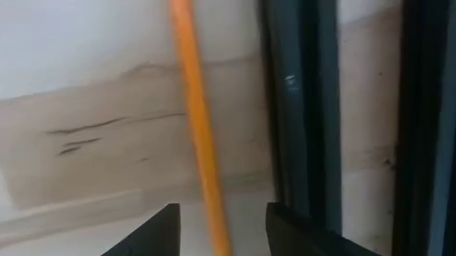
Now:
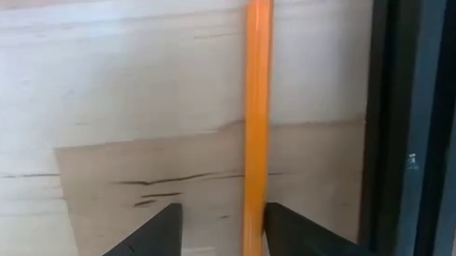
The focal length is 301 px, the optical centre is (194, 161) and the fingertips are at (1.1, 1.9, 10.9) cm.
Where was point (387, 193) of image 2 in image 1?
[281, 120]
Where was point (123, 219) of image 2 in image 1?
[51, 167]
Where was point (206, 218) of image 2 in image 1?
[127, 162]
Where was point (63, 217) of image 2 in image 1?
out of view
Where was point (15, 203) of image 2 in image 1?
out of view
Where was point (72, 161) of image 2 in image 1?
out of view
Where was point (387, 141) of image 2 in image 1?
[275, 71]
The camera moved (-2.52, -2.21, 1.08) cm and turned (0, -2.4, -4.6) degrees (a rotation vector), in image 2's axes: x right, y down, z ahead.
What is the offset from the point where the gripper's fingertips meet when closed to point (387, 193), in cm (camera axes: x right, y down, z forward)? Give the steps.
Match in image 1: (281, 120)
Lens distortion: small
Without the rotation = (281, 120) rotated by (0, 2.4, 4.6) degrees = (298, 127)
Parallax in x = 298 - 387 = -89 px
Pixels from centre = 298 - 194 = 104 px
Depth = (focal length · move right - pixels from centre · move ahead) / parallax = (301 · (-2.52) - 104 · 1.08) / (-89) = (-758.52 - 112.32) / (-89) = -870.84 / (-89) = 9.8 cm
Right of the camera = (x - centre x) · depth / focal length = (387 - 194) · 9.8 / 301 = 6.3 cm
Down from the camera = (y - centre y) · depth / focal length = (193 - 161) · 9.8 / 301 = 1.0 cm
From the fingertips = (right, down, depth) - fingertips = (6.3, 1.0, 9.8) - (1.1, 1.9, 10.9) = (5.2, -0.9, -1.1) cm
If I closed now, would that point be between the fingertips? no
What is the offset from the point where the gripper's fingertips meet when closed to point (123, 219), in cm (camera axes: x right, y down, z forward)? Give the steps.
Match in image 1: (51, 167)
Lens distortion: small
Without the rotation = (51, 167) rotated by (0, 2.4, 4.6) degrees = (66, 156)
Parallax in y = 156 - 219 = -63 px
Pixels from centre = 156 - 161 = -5 px
Depth = (focal length · move down - pixels from centre · move ahead) / parallax = (301 · (-2.21) - (-5) · 1.08) / (-63) = (-665.21 - (-5.4)) / (-63) = -659.81 / (-63) = 10.5 cm
Right of the camera = (x - centre x) · depth / focal length = (123 - 194) · 10.5 / 301 = -2.5 cm
Down from the camera = (y - centre y) · depth / focal length = (219 - 161) · 10.5 / 301 = 2.0 cm
From the fingertips = (right, down, depth) - fingertips = (-2.5, 2.0, 10.5) - (1.1, 1.9, 10.9) = (-3.6, 0.1, -0.4) cm
If I closed now, would that point be between the fingertips? maybe
